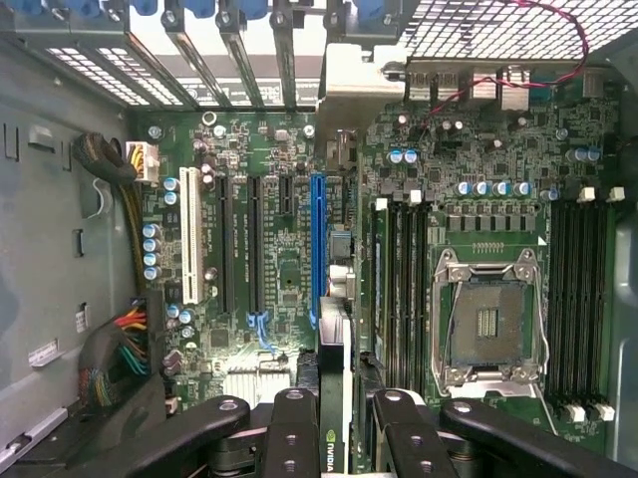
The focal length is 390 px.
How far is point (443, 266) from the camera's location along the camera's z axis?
0.265 m

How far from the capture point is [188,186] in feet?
0.804

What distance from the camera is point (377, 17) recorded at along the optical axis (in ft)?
0.480

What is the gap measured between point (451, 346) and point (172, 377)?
0.190 m

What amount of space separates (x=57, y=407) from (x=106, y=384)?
0.022 m

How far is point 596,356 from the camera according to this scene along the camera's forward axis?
271 mm

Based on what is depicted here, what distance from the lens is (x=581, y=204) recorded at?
0.856 feet

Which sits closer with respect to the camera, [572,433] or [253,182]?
[253,182]

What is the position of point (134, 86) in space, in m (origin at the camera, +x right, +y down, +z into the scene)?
(-0.097, -0.083, 0.206)

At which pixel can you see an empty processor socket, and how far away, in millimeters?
(488, 324), 268 millimeters

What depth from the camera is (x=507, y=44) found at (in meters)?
0.203

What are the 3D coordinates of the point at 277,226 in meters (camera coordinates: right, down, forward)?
(-0.027, -0.011, 0.260)

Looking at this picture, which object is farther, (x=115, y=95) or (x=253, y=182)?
(x=253, y=182)

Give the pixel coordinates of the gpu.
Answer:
[335,373]

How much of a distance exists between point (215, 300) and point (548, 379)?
0.771ft

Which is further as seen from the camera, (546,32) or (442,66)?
(442,66)

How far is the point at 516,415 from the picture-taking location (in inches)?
10.93

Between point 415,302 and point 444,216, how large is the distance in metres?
0.061

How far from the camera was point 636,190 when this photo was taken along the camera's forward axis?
253 mm
